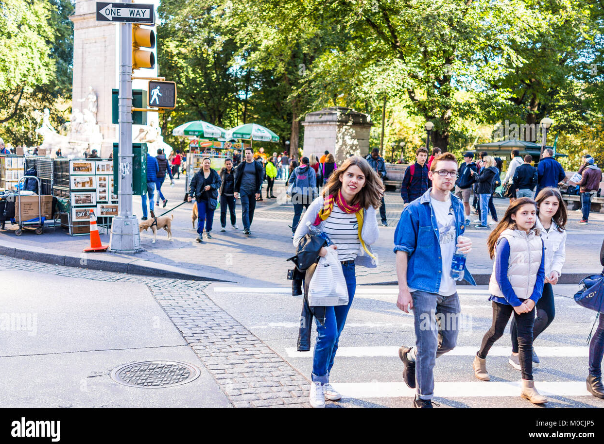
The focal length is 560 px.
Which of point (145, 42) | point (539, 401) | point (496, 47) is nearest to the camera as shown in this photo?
point (539, 401)

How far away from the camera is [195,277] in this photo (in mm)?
8163

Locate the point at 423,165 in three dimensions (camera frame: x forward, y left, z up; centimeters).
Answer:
(1183, -258, 120)

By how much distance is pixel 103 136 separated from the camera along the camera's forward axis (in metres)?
31.7

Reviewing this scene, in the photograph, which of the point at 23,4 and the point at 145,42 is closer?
the point at 145,42

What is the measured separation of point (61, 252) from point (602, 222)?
50.0ft

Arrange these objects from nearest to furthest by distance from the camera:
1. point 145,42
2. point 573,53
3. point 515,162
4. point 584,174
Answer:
point 145,42
point 515,162
point 584,174
point 573,53

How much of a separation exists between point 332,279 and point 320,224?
1.43ft

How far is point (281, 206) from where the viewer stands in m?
19.2

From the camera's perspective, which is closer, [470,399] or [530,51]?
[470,399]

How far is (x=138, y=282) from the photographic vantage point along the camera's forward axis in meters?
7.82

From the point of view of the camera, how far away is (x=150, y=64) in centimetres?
908

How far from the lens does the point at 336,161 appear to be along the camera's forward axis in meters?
21.2

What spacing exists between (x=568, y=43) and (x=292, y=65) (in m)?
18.5

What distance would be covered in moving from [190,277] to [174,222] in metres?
6.19

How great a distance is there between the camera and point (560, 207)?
4.98 meters

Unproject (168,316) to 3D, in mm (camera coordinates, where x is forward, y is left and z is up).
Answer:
(6144, 1473, -1042)

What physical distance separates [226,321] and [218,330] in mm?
355

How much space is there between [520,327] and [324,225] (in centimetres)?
164

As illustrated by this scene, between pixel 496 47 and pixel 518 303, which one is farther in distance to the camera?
pixel 496 47

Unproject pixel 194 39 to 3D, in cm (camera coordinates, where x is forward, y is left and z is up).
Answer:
(3748, 727, 1233)

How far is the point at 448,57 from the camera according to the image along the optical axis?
73.9 feet

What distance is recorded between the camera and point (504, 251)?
4230mm
